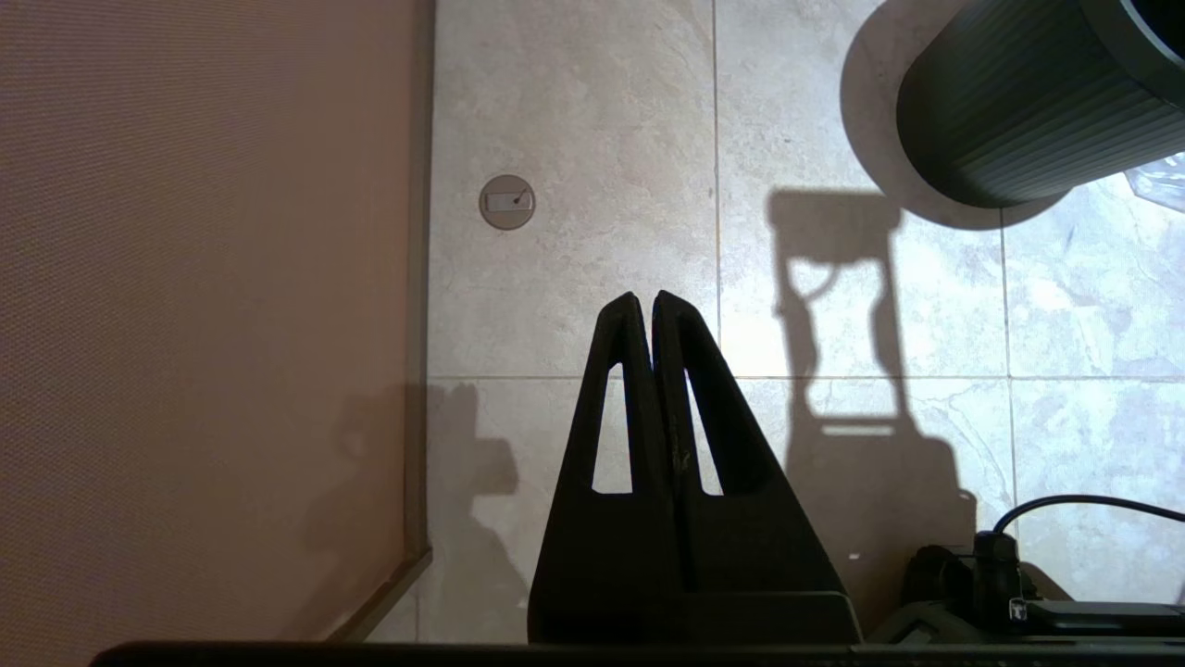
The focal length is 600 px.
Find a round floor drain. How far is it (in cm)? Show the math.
Pixel: (507, 195)
Edge pixels: (487, 222), (526, 183)
Size in pixels = √((526 − 487)² + (222 − 183)²) = 55 px
Real size ≈ 5.8 cm
Distance = focal length × real size ÷ size in pixels = 600 × 5.8 ÷ 55 = 63.3 cm
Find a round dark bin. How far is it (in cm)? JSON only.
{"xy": [1042, 94], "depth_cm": 43.4}
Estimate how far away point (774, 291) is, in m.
0.625
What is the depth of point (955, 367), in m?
0.617
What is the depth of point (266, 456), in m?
0.359
